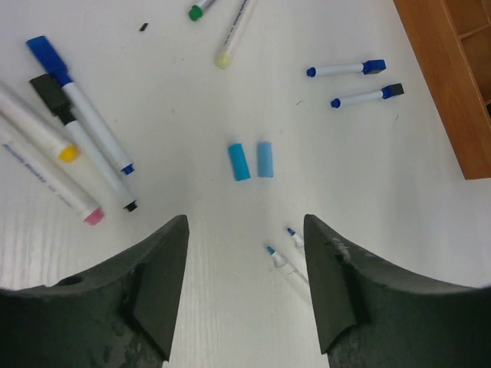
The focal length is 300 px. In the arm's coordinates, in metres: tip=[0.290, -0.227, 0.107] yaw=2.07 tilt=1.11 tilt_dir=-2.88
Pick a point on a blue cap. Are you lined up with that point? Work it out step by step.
Blue cap: at (43, 50)
Where the gripper would land if it went straight down: (194, 227)
Offset right in the picture ≈ -0.107 m
Offset up in the picture ≈ 0.112 m
Picture right, in the arm's axes = (cos(yaw), sin(yaw)) = (cos(2.07), sin(2.07)) = (-0.479, 0.878)
Picture up, in the arm's axes = (-sin(yaw), cos(yaw)) = (-0.878, -0.479)
Move = offset right × picture right + offset up × picture up = -0.107 × (-0.479, 0.878) + 0.112 × (-0.878, -0.479) = (-0.047, -0.148) m
Goal = tip + move = (0.290, -0.227) + (-0.047, -0.148) = (0.243, -0.375) m
Length of the move = √((-0.047)² + (-0.148)²) = 0.155 m
Lined up (within 0.02 m)? 0.155 ≥ 0.02, so no
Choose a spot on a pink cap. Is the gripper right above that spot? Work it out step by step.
Pink cap: at (96, 216)
Where the gripper would land if it went straight down: (194, 227)
Offset right in the picture ≈ -0.069 m
Offset up in the picture ≈ 0.007 m
Picture right, in the arm's axes = (cos(yaw), sin(yaw)) = (cos(2.07), sin(2.07)) = (-0.479, 0.878)
Picture up, in the arm's axes = (-sin(yaw), cos(yaw)) = (-0.878, -0.479)
Move = offset right × picture right + offset up × picture up = -0.069 × (-0.479, 0.878) + 0.007 × (-0.878, -0.479) = (0.027, -0.064) m
Goal = tip + move = (0.290, -0.227) + (0.027, -0.064) = (0.317, -0.291) m
Length of the move = √(0.027² + (-0.064)²) = 0.069 m
Lined up (within 0.02 m)? 0.069 ≥ 0.02, so no
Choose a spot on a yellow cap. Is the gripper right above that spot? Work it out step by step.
Yellow cap: at (69, 153)
Where the gripper would land if it went straight down: (194, 227)
Offset right in the picture ≈ -0.087 m
Offset up in the picture ≈ 0.047 m
Picture right, in the arm's axes = (cos(yaw), sin(yaw)) = (cos(2.07), sin(2.07)) = (-0.479, 0.878)
Picture up, in the arm's axes = (-sin(yaw), cos(yaw)) = (-0.878, -0.479)
Move = offset right × picture right + offset up × picture up = -0.087 × (-0.479, 0.878) + 0.047 × (-0.878, -0.479) = (0.000, -0.099) m
Goal = tip + move = (0.290, -0.227) + (0.000, -0.099) = (0.290, -0.326) m
Length of the move = √(0.000² + (-0.099)²) = 0.099 m
Lined up (within 0.02 m)? 0.099 ≥ 0.02, so no
